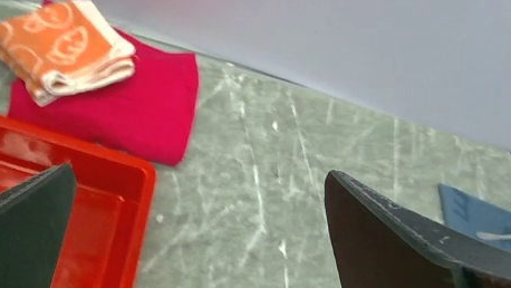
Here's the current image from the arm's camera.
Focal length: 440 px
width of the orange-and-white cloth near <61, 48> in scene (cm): 12.9
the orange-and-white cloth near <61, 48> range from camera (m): 0.511
